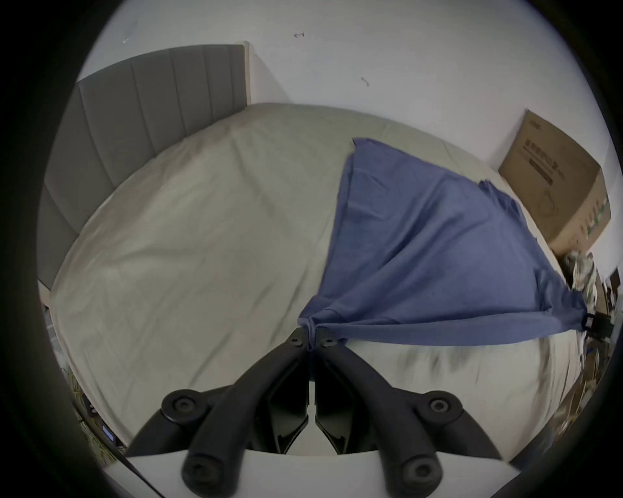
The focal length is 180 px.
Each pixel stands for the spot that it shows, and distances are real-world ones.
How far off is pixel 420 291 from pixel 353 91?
3.081 feet

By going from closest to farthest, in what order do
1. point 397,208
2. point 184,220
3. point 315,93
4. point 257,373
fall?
point 257,373, point 184,220, point 397,208, point 315,93

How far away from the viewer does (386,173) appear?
12.37 inches

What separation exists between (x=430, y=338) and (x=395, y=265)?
0.09m

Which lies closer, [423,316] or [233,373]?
[233,373]

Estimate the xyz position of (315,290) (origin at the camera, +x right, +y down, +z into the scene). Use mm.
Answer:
(4, 41, 178)

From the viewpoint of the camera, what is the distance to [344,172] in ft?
1.01

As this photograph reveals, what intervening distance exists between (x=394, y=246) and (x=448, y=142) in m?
0.96

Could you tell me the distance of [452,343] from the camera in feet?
0.49

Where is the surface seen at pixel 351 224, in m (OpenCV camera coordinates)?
(0.051, -0.033, 0.234)

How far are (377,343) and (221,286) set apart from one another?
6.51 inches

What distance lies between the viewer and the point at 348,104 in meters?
0.72

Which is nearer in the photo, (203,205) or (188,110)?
(203,205)

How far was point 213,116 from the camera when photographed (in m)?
0.54

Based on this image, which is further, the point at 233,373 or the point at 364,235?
the point at 364,235

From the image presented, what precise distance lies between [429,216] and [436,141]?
2.210ft

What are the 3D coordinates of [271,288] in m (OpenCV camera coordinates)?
(-0.040, 0.038, 0.175)

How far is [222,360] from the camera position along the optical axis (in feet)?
0.42

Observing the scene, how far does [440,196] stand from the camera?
0.914ft

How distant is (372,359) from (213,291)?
0.17 meters

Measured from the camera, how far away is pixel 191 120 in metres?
0.45

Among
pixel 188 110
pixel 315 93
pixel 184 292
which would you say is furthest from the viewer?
pixel 315 93

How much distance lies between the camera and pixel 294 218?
23.3cm
